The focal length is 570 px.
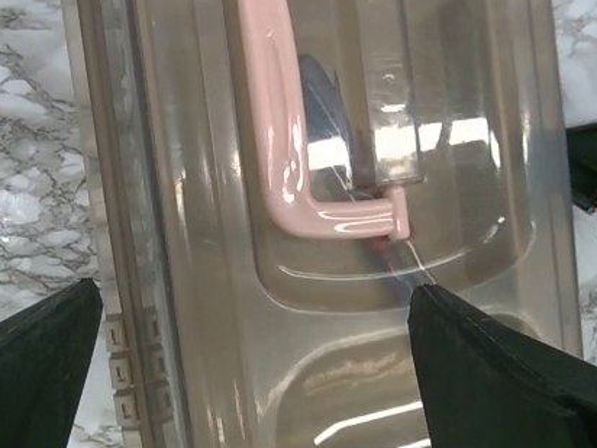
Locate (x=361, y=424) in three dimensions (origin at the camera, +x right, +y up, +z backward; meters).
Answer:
(0.026, -0.082, -0.232)

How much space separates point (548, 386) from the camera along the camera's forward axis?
0.267 ft

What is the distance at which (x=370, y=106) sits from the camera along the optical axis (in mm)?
226

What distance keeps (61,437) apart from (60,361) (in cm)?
1.7

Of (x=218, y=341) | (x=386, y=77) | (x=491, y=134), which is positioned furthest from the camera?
(x=491, y=134)

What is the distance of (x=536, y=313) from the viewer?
0.26 meters

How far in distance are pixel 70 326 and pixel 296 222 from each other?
4.17 inches

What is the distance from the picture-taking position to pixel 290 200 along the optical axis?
21.4 cm

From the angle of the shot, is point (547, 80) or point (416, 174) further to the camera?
point (547, 80)

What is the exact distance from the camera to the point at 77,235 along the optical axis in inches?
15.20

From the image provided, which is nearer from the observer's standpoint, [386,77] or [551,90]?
[386,77]

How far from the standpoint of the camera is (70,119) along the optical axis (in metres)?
0.38

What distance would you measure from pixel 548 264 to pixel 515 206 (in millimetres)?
31

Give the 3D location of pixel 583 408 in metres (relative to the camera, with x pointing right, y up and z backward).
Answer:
(0.035, -0.023, -0.071)

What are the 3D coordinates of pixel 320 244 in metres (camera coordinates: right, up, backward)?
(0.009, -0.008, -0.224)

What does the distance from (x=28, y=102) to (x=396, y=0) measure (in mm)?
265

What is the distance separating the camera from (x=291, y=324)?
21.8 cm

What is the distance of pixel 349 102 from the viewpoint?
22.4cm

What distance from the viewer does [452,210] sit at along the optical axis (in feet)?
0.80

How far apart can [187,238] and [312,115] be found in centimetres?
6.8

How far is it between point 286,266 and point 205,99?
0.226 ft

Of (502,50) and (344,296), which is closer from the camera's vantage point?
(344,296)

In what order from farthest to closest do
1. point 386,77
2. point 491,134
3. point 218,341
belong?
point 491,134
point 386,77
point 218,341
